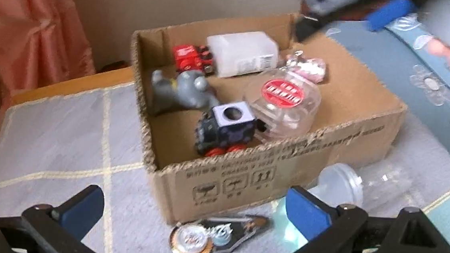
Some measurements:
* **distant one of the tub at (242,53), the box at (278,169):** the tub
* **the tub at (242,53) length estimate:** 9 centimeters
* **farther from lens, the grey checked cloth at (51,138) or the flat round-ended metallic trinket at (207,241):** the grey checked cloth
* **spatial distance the grey checked cloth at (51,138) to the flat round-ended metallic trinket at (207,241):** 22 centimeters
